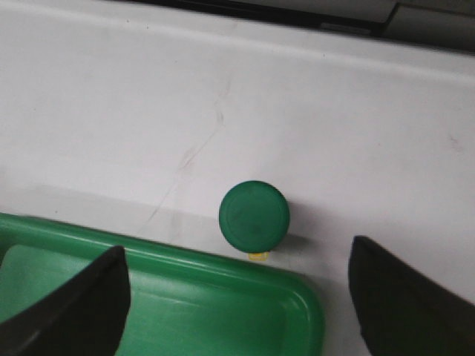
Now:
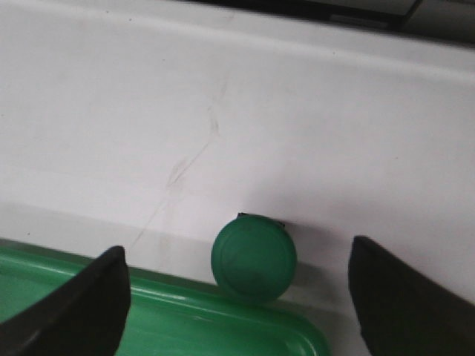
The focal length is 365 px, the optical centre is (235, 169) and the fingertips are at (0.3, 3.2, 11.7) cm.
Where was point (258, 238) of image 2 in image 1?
[257, 198]
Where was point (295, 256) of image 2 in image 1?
[289, 215]
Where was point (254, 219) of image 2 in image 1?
[254, 183]
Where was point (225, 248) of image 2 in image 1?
[230, 206]
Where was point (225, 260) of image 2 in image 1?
[231, 217]
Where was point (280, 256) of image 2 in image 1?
[275, 212]
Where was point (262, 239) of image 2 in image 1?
[261, 198]
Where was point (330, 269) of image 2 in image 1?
[322, 242]
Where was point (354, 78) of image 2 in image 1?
[342, 77]
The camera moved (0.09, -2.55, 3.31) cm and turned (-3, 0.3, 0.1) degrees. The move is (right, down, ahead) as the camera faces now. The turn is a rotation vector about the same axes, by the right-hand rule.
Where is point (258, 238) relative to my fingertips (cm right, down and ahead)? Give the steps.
Same point in image 1: (257, 198)
Lens distortion: small
Corrected for the turn = (257, 198) rotated by (3, -0.3, -0.1) degrees = (255, 179)
Parallax in y = 179 - 238 = -59 px
Pixels from centre = 179 - 169 = 10 px
Depth = (focal length * move down - pixels from centre * move ahead) / parallax = (365 * (-2.55) - 10 * 3.31) / (-59) = (-930.75 - 33.1) / (-59) = -963.85 / (-59) = 16.3 cm
Right of the camera = (x - centre x) * depth / focal length = (258 - 235) * 16.3 / 365 = 1.0 cm
Down from the camera = (y - centre y) * depth / focal length = (238 - 169) * 16.3 / 365 = 3.1 cm
Offset = (right, down, depth) - fingertips = (1.0, 3.1, 16.3) - (0.3, 3.2, 11.7) = (0.7, -0.1, 4.6) cm
If I closed now, would that point be between the fingertips? no
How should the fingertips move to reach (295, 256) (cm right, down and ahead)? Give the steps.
Same point in image 1: (289, 215)
Lens distortion: small
Corrected for the turn = (289, 215) rotated by (3, -0.3, -0.1) degrees = (287, 196)
Parallax in y = 196 - 256 = -60 px
Pixels from centre = 196 - 169 = 27 px
Depth = (focal length * move down - pixels from centre * move ahead) / parallax = (365 * (-2.55) - 27 * 3.31) / (-60) = (-930.75 - 89.37) / (-60) = -1020.12 / (-60) = 17.0 cm
Right of the camera = (x - centre x) * depth / focal length = (295 - 235) * 17.0 / 365 = 2.8 cm
Down from the camera = (y - centre y) * depth / focal length = (256 - 169) * 17.0 / 365 = 4.1 cm
Offset = (right, down, depth) - fingertips = (2.8, 4.1, 17.0) - (0.3, 3.2, 11.7) = (2.5, 0.9, 5.3) cm
If I closed now, would that point be between the fingertips? no
